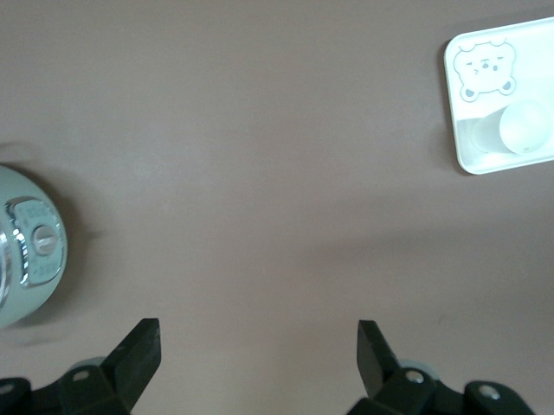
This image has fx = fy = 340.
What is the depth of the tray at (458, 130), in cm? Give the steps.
Physical size ~ 22.3 cm
Edge pixels: (497, 28), (516, 166)
Apparent size = sqrt((516 - 497)**2 + (166 - 28)**2) = 139 px
Distance from the camera = focal length * physical size / apparent size = 340 * 22.3 / 139 = 54.5 cm
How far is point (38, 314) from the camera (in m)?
0.54
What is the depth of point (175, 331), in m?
0.56
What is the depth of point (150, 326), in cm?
14.1
